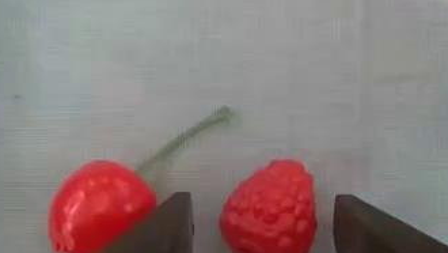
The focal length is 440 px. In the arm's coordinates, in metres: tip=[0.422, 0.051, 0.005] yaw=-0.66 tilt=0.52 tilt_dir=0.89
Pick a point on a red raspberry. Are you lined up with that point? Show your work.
Red raspberry: pixel (270, 215)
Where the gripper would land: (263, 226)
Error right in the image ≈ 0.000 m
Error up in the image ≈ 0.003 m
Image right, in the arm's axes = (cos(yaw), sin(yaw)) = (cos(-0.66), sin(-0.66)) = (0.790, -0.613)
Image up, in the arm's axes = (-sin(yaw), cos(yaw)) = (0.613, 0.790)
Move = error right × image right + error up × image up = 0.000 × (0.790, -0.613) + 0.003 × (0.613, 0.790) = (0.002, 0.002) m
New position = tip + move = (0.422, 0.051) + (0.002, 0.002) = (0.424, 0.053) m
Distance to move = √(0.002² + 0.002²) = 0.003 m
Lined up (within 0.02 m)? 0.003 < 0.02, so yes
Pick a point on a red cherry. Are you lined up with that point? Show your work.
Red cherry: pixel (99, 204)
Where the gripper would land: (263, 226)
Error right in the image ≈ -0.038 m
Error up in the image ≈ 0.005 m
Image right, in the arm's axes = (cos(yaw), sin(yaw)) = (cos(-0.66), sin(-0.66)) = (0.790, -0.613)
Image up, in the arm's axes = (-sin(yaw), cos(yaw)) = (0.613, 0.790)
Move = error right × image right + error up × image up = -0.038 × (0.790, -0.613) + 0.005 × (0.613, 0.790) = (-0.027, 0.027) m
New position = tip + move = (0.422, 0.051) + (-0.027, 0.027) = (0.395, 0.078) m
Distance to move = √((-0.027)² + 0.027²) = 0.038 m
Lined up (within 0.02 m)? 0.038 ≥ 0.02, so no
